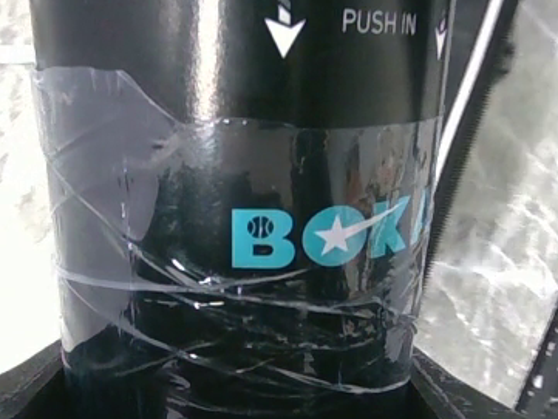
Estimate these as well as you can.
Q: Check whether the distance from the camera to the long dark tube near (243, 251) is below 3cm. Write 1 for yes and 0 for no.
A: 0
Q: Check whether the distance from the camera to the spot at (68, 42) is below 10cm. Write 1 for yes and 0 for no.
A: 1
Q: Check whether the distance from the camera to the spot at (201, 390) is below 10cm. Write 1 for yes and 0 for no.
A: 1
